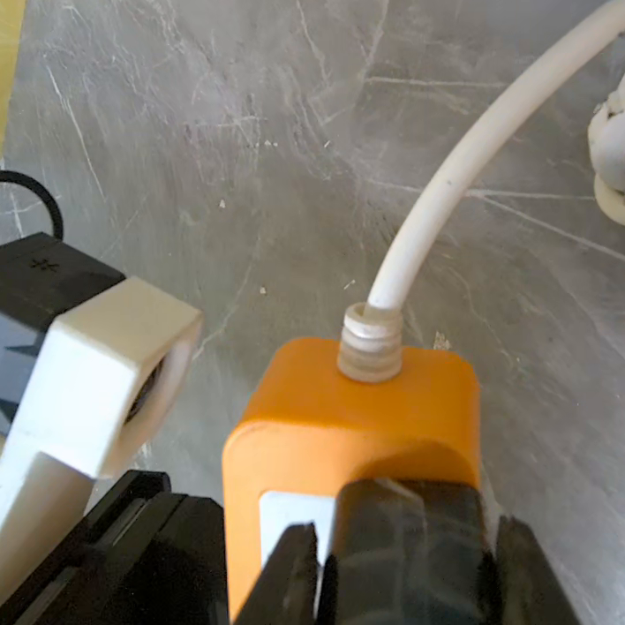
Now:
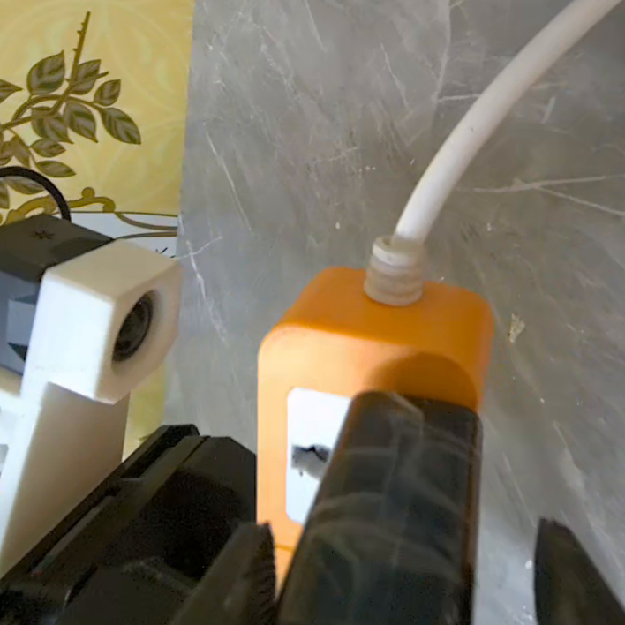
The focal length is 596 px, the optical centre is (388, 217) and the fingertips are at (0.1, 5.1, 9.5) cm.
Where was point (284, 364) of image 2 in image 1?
[255, 462]
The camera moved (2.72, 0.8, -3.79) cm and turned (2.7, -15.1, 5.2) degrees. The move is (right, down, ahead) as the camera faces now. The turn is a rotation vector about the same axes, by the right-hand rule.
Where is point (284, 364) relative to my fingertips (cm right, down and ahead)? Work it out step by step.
Match in image 1: (255, 462)
Lens distortion: small
Corrected for the turn = (255, 462) rotated by (-2.7, 15.1, -5.2) degrees = (437, 495)
Disparity in x = 437 − 284 = 153 px
Pixels from centre = 437 − 388 = 49 px
Depth = (focal length × move right − pixels from centre × move ahead) / disparity = (596 × 2.72 − 49 × (-3.79)) / 153 = (1621.12 − (-185.71)) / 153 = 1806.83 / 153 = 11.8 cm
Right of the camera ≈ -2.1 cm
Down from the camera ≈ 2.7 cm
From the fingertips = (right, down, depth) − fingertips = (-2.1, 2.7, 11.8) − (0.1, 5.1, 9.5) = (-2.2, -2.4, 2.3) cm
Between the fingers? no
